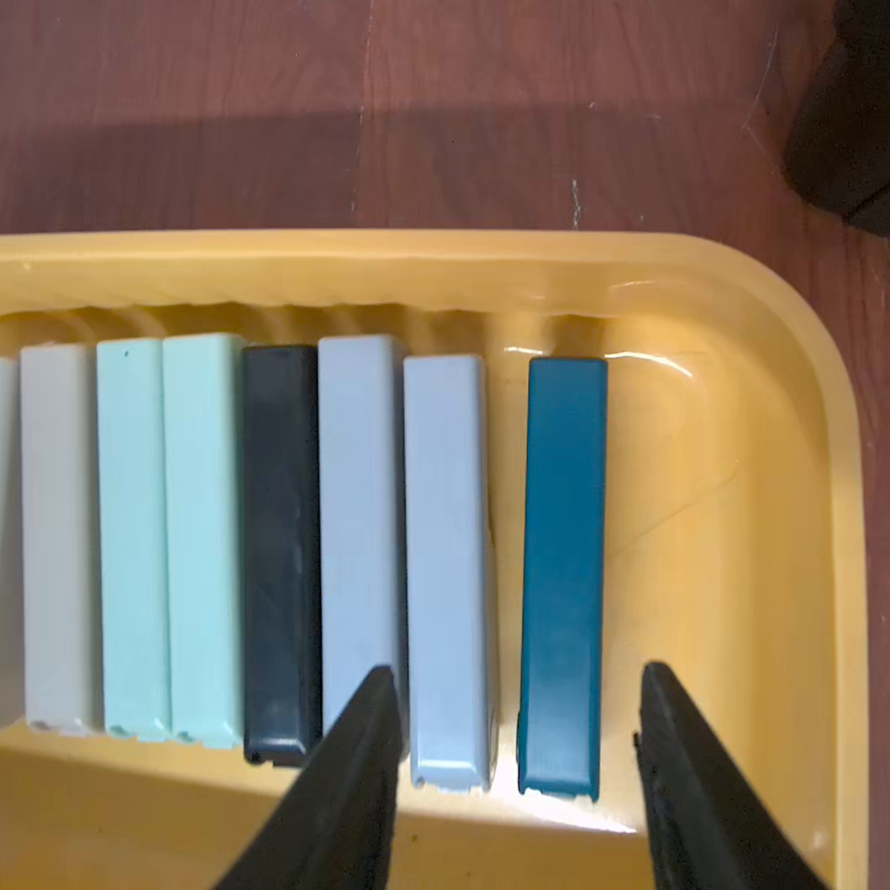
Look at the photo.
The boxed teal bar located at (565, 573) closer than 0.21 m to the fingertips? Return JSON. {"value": true}
